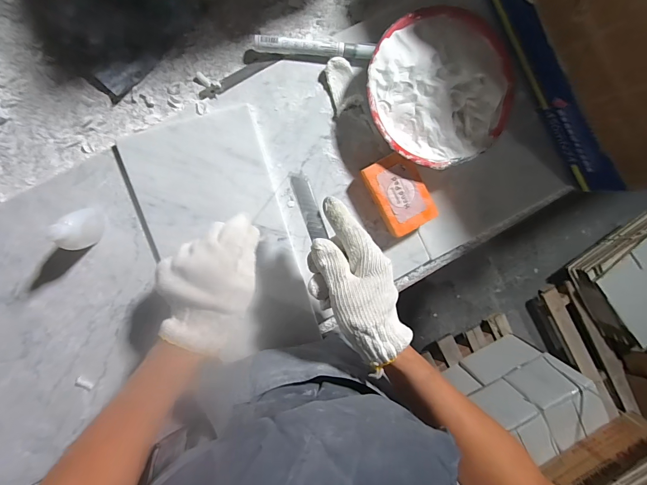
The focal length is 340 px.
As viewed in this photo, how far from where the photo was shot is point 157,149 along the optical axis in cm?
38.3

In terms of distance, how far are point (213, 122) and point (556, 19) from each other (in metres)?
0.383

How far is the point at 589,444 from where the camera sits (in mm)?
918

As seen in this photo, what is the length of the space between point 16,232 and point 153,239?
14.9cm

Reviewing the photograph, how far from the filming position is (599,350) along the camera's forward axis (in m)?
1.379

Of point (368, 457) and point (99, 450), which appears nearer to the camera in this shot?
point (368, 457)

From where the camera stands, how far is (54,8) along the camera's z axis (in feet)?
1.193

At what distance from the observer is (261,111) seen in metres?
0.398

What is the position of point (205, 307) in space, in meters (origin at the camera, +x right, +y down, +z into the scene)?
(-0.108, 0.059, 0.309)

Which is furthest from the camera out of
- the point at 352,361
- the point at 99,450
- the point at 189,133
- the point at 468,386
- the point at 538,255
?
the point at 538,255

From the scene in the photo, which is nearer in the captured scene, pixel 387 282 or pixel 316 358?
pixel 387 282

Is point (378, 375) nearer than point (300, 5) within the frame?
Yes

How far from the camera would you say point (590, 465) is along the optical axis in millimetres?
855

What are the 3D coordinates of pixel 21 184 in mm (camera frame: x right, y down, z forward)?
(-344, -66, 385)

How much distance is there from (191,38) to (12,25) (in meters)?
0.184

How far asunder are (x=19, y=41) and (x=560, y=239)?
5.605 ft

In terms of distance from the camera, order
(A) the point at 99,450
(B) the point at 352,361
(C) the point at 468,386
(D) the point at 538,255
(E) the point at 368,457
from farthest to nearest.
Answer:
(D) the point at 538,255
(C) the point at 468,386
(B) the point at 352,361
(A) the point at 99,450
(E) the point at 368,457

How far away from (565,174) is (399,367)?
38.1 centimetres

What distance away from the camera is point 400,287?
0.466 m

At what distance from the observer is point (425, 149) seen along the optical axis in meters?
0.395

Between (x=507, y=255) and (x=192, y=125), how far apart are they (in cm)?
134.8

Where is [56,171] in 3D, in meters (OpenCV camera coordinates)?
(-0.306, -0.082, 0.388)

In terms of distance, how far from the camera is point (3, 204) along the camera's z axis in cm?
37.9
